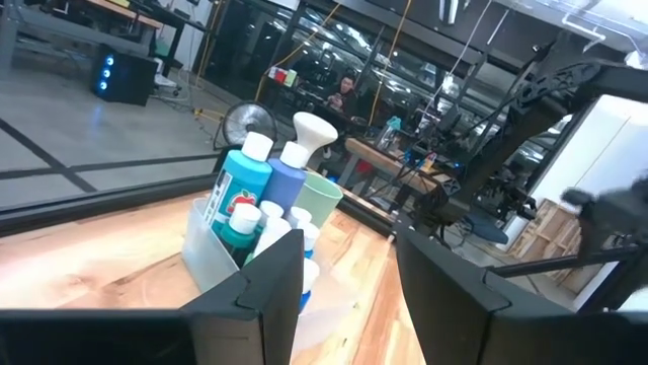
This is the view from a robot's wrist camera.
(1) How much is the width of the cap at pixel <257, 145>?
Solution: roughly 2.6 centimetres
